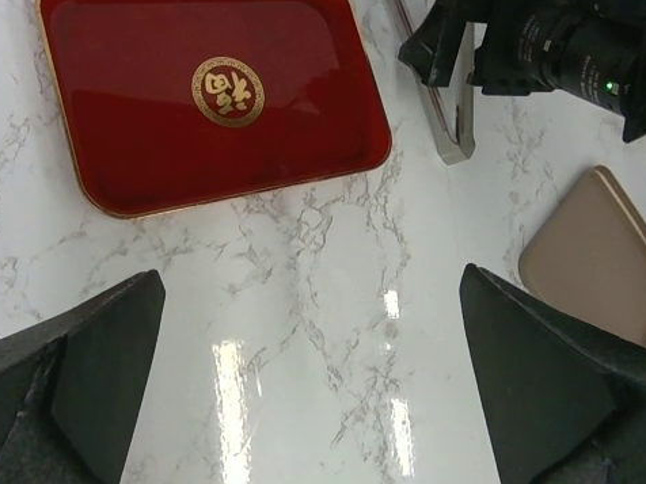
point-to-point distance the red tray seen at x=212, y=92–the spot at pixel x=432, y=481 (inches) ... 13
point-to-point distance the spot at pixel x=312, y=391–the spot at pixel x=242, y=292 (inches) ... 3
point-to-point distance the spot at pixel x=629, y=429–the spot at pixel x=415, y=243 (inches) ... 15
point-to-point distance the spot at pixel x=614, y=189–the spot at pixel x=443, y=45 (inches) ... 12
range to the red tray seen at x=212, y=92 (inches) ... 15
